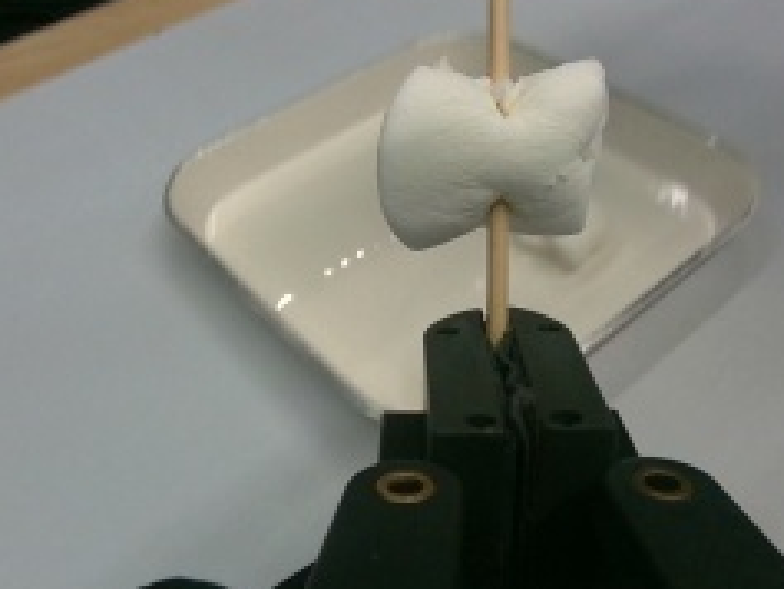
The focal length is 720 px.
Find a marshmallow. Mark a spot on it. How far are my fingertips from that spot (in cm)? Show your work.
Where the fingertips would meet: at (484, 395), depth ≈ 11.4 cm
Marshmallow: at (468, 157), depth ≈ 10.1 cm
Ahead = object depth − fingertip depth = 10.1 − 11.4 = -1.3 cm
Right of the fingertips ≈ -0.3 cm
Down from the fingertips ≈ -3.4 cm
Straight-line distance = √(ahead² + right² + down²) = √((-1.3)² + (-0.3)² + (-3.4)²) = 3.7 cm
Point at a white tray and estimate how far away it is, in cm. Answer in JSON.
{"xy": [269, 196], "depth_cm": 25.8}
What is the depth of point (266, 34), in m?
0.337
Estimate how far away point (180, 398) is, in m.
0.207
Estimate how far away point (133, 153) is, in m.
0.283
